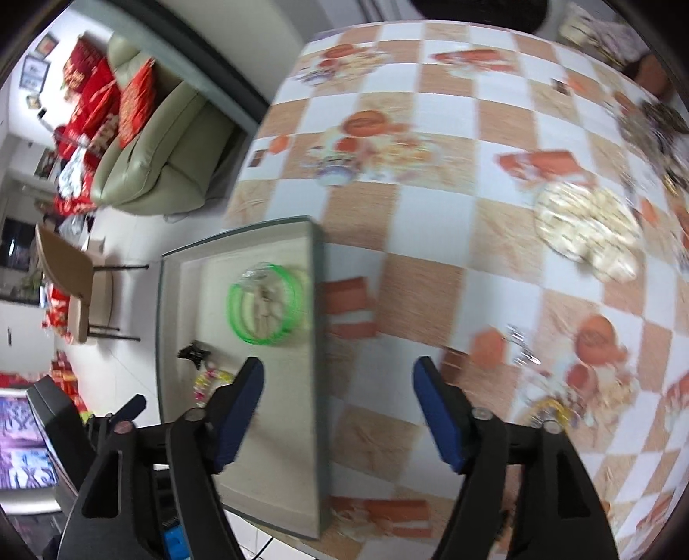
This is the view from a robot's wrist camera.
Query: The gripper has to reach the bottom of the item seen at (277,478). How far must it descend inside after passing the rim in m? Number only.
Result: 0.03
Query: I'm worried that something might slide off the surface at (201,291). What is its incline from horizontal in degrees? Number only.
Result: 1
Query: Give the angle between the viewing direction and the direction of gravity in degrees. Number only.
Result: 22
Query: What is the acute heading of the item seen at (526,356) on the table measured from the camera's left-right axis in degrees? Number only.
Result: 55
